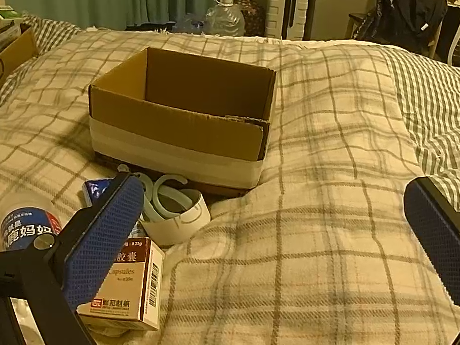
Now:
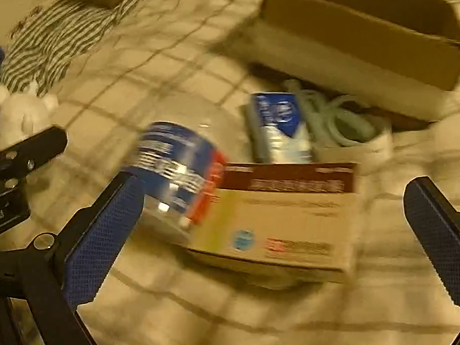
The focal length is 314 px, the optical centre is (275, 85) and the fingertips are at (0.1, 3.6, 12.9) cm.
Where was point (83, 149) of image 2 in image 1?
out of view
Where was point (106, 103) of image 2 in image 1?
out of view
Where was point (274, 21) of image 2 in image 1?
[99, 117]
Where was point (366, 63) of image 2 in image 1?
[176, 146]
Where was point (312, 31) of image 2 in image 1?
[128, 124]
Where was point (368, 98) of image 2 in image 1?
[186, 175]
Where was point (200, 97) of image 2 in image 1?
[46, 188]
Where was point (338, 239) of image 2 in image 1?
[133, 297]
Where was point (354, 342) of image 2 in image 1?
out of view
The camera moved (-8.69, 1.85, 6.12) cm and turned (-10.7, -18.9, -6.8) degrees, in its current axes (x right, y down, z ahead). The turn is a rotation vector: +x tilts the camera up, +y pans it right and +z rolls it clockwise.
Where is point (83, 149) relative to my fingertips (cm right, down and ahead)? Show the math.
Same point in image 1: out of view, so can't triangulate
Estimated depth ≈ 20.6 cm
Right of the camera ≈ -14.8 cm
Down from the camera ≈ 5.0 cm
Offset = (right, down, depth) - fingertips = (-14.8, 5.0, 20.6) - (0.1, 3.6, 12.9) = (-14.9, 1.4, 7.7) cm
If I closed now, would that point be between the fingertips? no
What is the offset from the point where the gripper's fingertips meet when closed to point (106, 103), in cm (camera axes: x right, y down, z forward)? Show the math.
Same point in image 1: out of view, so can't triangulate
Estimated depth ≈ 24.4 cm
Right of the camera ≈ -14.6 cm
Down from the camera ≈ 1.6 cm
Offset = (right, down, depth) - fingertips = (-14.6, 1.6, 24.4) - (0.1, 3.6, 12.9) = (-14.7, -2.0, 11.5) cm
If I closed now, would that point be between the fingertips? no
